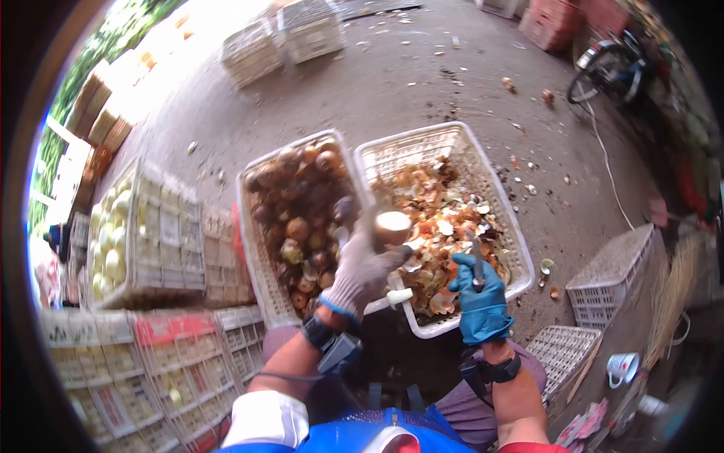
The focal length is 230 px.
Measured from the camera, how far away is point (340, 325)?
0.300 metres

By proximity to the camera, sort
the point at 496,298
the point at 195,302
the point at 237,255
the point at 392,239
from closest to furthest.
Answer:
1. the point at 496,298
2. the point at 392,239
3. the point at 195,302
4. the point at 237,255

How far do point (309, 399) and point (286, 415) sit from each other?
0.192 m

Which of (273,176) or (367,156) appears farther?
(367,156)

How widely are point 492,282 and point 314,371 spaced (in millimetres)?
280

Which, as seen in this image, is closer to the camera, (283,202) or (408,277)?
(408,277)

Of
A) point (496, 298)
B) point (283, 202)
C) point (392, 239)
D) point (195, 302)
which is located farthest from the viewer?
point (283, 202)

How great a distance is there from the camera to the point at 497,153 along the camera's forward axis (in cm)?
91.0

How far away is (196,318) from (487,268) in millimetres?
683

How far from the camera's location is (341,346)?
271 millimetres

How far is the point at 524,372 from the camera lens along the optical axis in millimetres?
258

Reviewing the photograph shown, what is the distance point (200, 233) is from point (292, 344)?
51.8 centimetres

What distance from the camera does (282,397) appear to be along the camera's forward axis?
23.0 cm

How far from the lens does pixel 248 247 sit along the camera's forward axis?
0.555 m

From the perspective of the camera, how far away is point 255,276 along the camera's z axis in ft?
1.756

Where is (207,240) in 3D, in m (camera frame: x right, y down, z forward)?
(-0.541, 0.020, 0.570)

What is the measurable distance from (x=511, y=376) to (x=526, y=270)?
34.5 cm

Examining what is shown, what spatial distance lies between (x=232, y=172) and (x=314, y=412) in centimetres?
102.0

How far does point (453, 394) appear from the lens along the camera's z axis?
411mm

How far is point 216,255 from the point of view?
0.602m

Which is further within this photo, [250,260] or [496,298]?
[250,260]

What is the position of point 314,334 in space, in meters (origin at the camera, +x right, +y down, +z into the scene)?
(-0.091, 0.134, 0.281)

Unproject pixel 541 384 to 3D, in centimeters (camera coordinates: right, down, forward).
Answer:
(28.5, 27.0, 27.5)
